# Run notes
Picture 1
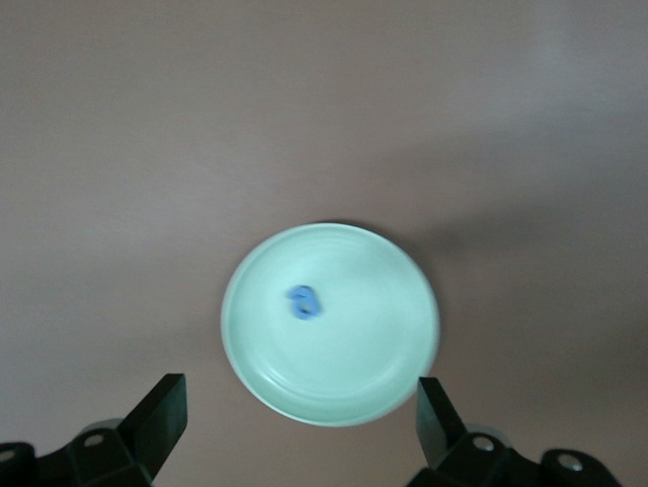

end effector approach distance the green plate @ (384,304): 217 mm
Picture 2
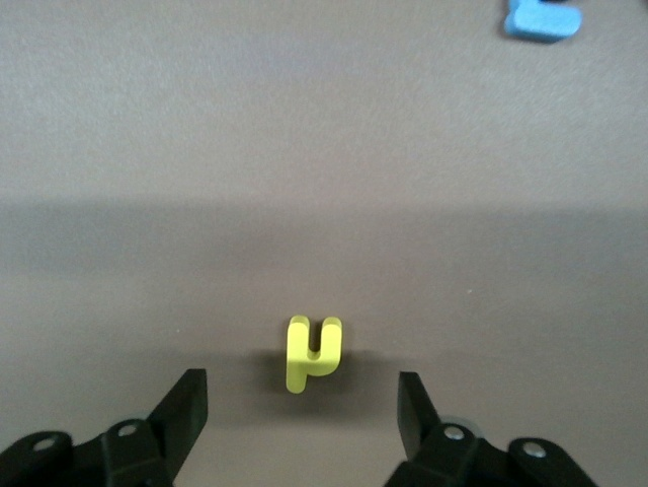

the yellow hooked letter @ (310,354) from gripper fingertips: 18 mm
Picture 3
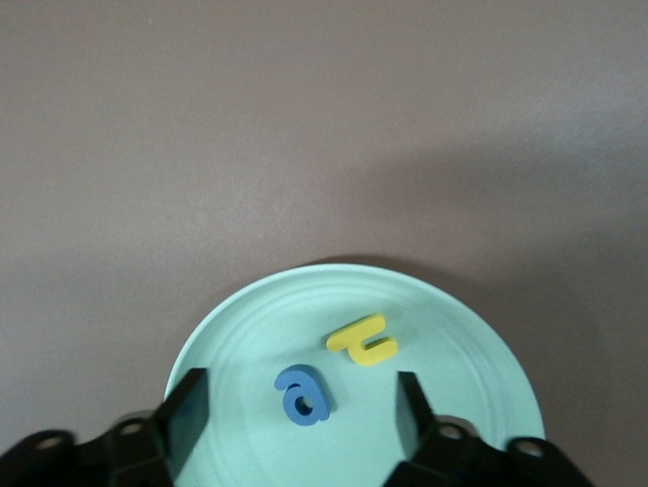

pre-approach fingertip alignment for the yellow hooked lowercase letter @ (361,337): right by 29 mm, then up by 11 mm
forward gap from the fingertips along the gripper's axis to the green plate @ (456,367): 45 mm
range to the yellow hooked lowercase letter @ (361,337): 208 mm
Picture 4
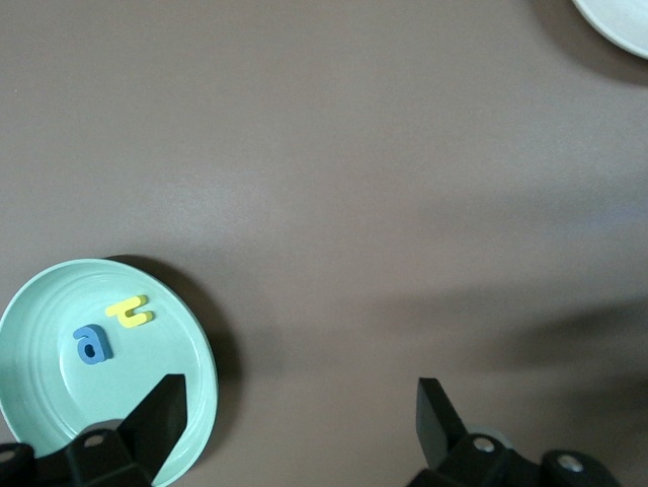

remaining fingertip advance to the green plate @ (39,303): 166 mm
